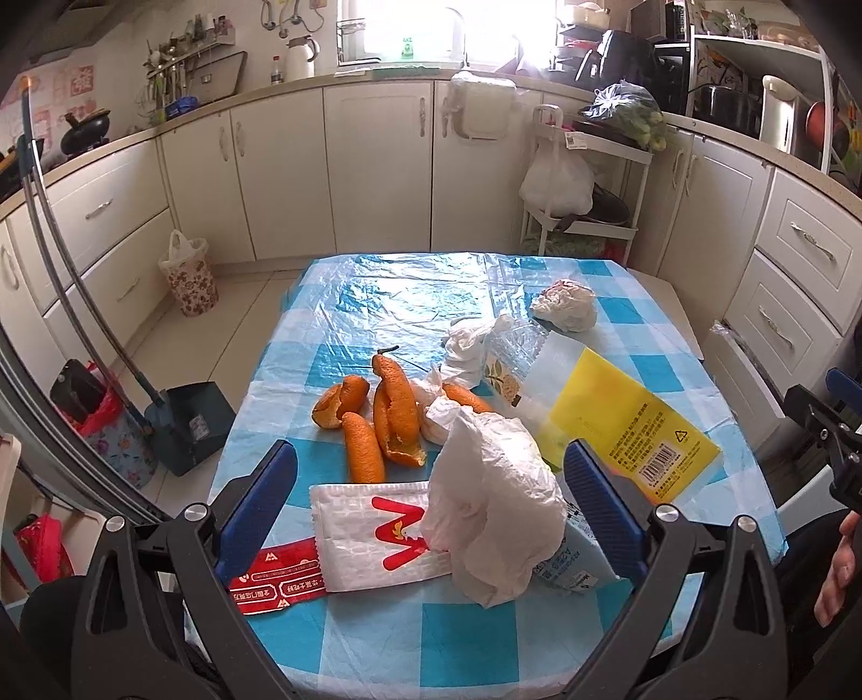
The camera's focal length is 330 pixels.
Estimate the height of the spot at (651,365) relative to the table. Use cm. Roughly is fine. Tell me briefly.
It's 0 centimeters up.
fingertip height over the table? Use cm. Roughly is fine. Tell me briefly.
I'd estimate 10 centimeters.
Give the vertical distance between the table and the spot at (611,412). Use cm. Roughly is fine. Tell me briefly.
Its height is 7 centimeters.
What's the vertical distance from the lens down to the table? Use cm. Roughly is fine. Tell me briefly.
The camera is at 21 centimeters.
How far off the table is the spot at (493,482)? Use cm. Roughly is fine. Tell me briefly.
Its height is 8 centimeters.
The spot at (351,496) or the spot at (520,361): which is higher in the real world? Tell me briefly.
It's the spot at (520,361).
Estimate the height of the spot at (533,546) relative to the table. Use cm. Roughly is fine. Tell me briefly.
Its height is 4 centimeters.
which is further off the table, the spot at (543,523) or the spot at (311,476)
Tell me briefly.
The spot at (543,523) is higher.
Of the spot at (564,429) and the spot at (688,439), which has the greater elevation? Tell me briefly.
The spot at (688,439) is higher.
